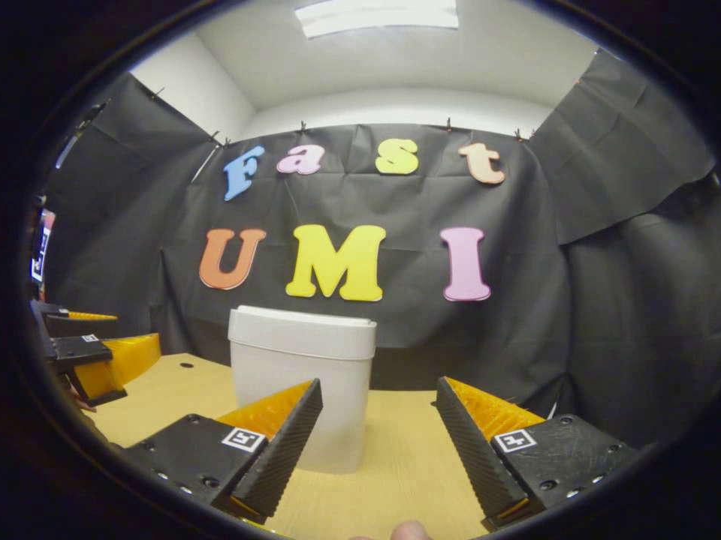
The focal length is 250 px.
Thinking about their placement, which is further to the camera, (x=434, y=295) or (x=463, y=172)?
(x=463, y=172)

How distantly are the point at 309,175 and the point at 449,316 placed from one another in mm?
875

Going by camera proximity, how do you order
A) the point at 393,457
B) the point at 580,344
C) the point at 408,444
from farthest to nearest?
the point at 580,344 > the point at 408,444 > the point at 393,457

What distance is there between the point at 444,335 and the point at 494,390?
317 millimetres

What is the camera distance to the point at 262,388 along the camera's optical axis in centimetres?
25.4

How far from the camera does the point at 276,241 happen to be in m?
0.91

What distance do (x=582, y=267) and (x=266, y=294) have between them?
1.18 m

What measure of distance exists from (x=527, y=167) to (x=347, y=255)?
2.982 ft

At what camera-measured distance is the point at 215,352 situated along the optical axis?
2.659ft

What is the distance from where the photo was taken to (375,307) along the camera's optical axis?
2.607 feet

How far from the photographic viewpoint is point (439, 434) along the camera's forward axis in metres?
0.39

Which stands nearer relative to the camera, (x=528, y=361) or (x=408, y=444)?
(x=408, y=444)

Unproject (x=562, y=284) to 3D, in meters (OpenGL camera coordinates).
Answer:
(0.738, -0.052, -0.648)

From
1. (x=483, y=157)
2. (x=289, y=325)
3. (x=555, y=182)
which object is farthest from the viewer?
(x=483, y=157)

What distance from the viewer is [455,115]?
1.33 metres

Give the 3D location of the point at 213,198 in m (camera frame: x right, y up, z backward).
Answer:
(-0.777, 0.429, -1.030)

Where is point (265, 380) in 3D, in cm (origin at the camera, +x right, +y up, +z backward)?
(-12.4, -15.5, -25.5)

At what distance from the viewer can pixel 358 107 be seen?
1.56 m

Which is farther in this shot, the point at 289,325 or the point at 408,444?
the point at 408,444

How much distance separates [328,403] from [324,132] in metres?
1.31

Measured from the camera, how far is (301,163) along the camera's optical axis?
1018mm

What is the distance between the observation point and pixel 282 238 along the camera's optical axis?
0.91 m

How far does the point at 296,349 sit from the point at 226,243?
35.00 inches
